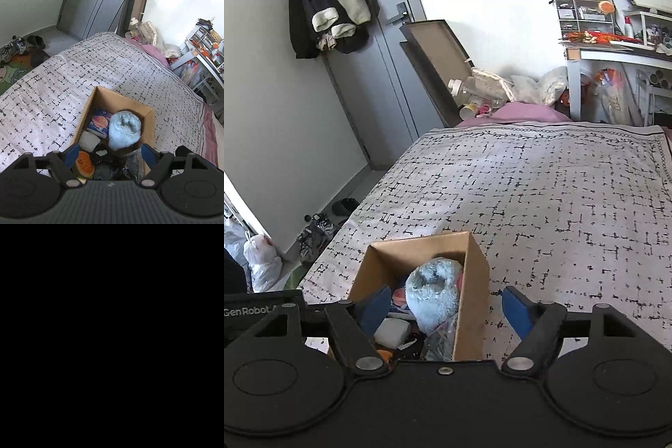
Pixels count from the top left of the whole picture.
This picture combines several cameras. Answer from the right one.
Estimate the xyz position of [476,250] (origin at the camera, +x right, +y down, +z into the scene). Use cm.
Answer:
(3.3, 3.2, 30.4)

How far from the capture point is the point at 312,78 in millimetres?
1231

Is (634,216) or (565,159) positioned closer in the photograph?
(634,216)

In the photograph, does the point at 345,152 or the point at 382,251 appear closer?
the point at 382,251

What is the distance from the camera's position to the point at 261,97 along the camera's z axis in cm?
96.9

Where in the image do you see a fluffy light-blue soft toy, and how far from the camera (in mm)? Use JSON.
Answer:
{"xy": [432, 293], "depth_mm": 285}

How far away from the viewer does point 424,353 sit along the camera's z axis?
0.761 feet

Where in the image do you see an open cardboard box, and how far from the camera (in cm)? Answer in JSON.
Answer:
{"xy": [474, 276], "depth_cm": 28.1}

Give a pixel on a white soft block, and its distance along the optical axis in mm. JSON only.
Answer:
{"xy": [391, 332], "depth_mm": 314}

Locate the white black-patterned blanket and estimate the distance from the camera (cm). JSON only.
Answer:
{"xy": [558, 207], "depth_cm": 41.0}

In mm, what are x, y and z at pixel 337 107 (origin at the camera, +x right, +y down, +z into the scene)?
(-728, -773, 1471)

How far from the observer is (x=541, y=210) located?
416 millimetres

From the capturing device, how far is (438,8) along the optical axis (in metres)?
0.892

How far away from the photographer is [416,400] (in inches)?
1.75

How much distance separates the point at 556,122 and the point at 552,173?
32.0cm

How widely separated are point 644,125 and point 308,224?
178.8cm

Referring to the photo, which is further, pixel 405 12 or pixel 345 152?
pixel 345 152

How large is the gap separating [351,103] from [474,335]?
5.470ft

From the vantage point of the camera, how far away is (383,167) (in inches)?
69.20

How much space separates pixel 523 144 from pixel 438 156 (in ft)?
0.736

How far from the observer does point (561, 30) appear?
675mm
